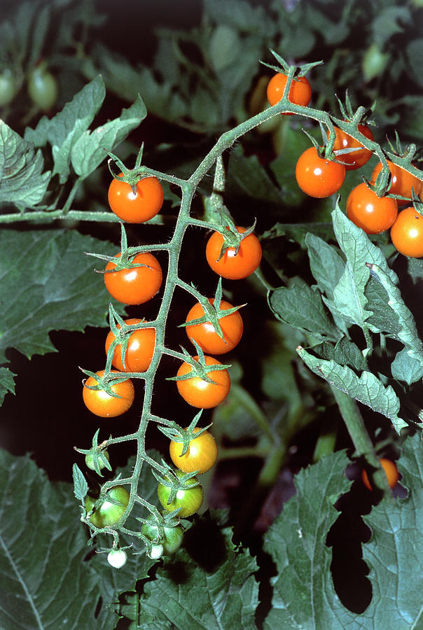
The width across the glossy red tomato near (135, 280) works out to 25 mm.
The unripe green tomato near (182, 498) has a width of 20 mm.
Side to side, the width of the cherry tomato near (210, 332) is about 25 mm.
